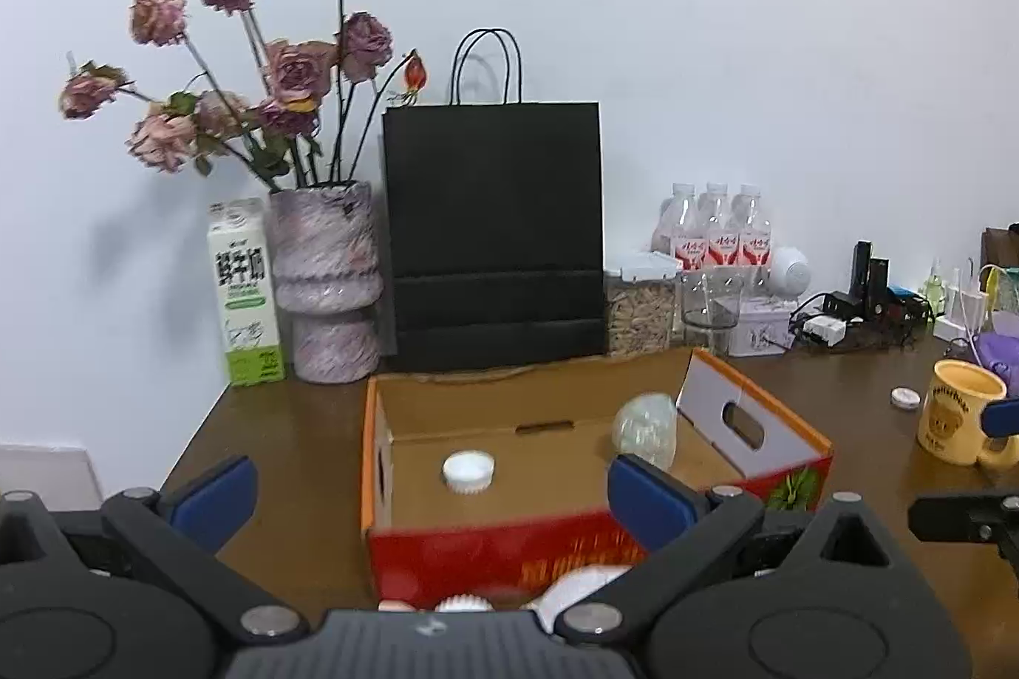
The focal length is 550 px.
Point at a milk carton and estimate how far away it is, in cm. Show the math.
Location: (239, 250)
Opposite edges: (232, 201), (259, 382)
Apparent span = √((259 − 232)² + (382 − 201)²) = 183 px
Physical span ≈ 23.2 cm
Depth = focal length × physical span / apparent span = 550 × 23.2 / 183 = 69.7 cm
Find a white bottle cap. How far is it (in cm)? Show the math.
Location: (468, 470)
Opposite edges: (442, 472), (493, 472)
Apparent span = 493 − 442 = 51 px
Physical span ≈ 4.1 cm
Depth = focal length × physical span / apparent span = 550 × 4.1 / 51 = 44.2 cm
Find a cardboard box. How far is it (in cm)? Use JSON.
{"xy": [542, 520], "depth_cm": 29.6}
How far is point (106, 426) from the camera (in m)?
0.806
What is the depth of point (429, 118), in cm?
60.1
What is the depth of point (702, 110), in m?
0.702
